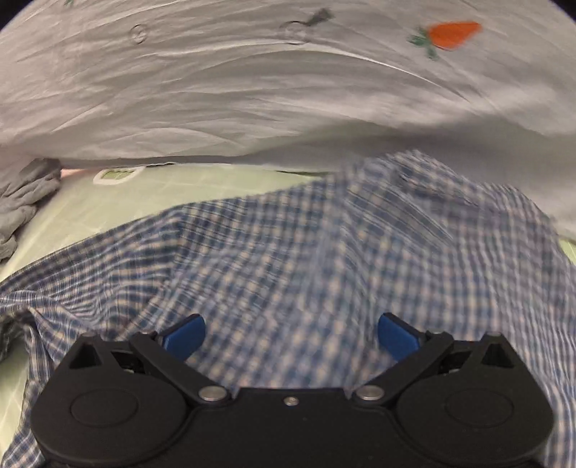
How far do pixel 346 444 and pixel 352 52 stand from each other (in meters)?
0.261

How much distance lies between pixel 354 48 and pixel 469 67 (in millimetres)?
108

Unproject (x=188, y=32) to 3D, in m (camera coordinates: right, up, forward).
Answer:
(-0.110, 0.223, 0.196)

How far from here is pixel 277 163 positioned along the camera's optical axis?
0.917ft

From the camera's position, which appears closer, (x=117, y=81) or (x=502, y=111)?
(x=502, y=111)

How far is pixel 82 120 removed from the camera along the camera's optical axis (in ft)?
0.850

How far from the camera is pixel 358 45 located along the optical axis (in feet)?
0.601

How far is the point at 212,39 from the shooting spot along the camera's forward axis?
20.0 centimetres

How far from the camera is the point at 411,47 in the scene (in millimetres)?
170

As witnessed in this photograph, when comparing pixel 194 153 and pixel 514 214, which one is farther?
pixel 194 153

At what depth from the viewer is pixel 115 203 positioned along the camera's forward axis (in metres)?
0.256

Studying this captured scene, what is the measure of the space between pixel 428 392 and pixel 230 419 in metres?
0.046

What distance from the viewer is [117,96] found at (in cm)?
24.7

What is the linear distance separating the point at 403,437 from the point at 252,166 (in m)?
0.286

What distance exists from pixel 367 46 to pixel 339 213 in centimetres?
15.7

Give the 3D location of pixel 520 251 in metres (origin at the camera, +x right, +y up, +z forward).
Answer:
(0.173, -0.001, 0.154)

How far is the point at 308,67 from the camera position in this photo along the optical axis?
0.683 ft

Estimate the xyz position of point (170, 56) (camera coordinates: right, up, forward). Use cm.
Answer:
(-13.5, 20.9, 21.5)

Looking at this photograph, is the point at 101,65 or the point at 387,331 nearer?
the point at 387,331

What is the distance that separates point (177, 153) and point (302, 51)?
0.619 ft

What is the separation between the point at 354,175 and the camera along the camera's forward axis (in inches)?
7.84

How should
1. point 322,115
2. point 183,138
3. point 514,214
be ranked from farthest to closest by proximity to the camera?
point 183,138
point 322,115
point 514,214

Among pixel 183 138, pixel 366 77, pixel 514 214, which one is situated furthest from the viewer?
pixel 183 138
